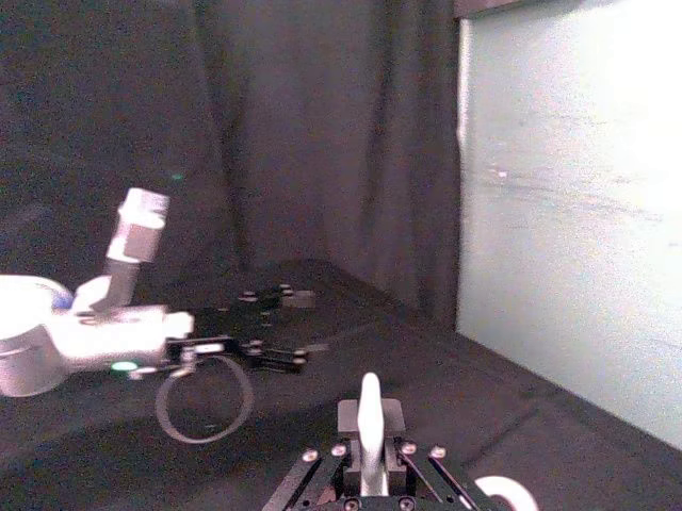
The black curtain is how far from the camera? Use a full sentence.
The picture puts the black curtain at a depth of 0.828 metres.
